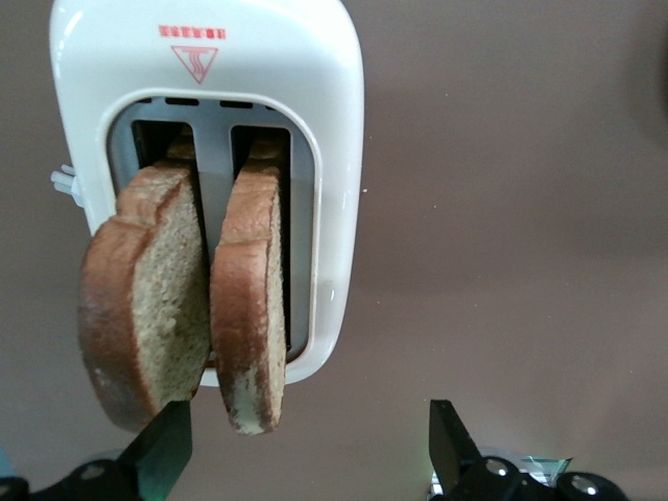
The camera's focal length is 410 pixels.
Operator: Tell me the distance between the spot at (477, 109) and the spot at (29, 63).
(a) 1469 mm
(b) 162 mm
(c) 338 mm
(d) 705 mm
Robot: c
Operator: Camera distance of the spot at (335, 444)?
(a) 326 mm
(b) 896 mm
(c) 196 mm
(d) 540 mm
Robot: d
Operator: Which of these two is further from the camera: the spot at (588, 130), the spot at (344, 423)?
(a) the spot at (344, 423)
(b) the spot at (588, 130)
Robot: a
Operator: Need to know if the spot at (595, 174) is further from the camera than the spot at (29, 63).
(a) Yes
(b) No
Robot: a
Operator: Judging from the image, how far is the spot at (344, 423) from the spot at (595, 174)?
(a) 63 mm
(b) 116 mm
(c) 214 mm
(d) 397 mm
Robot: d
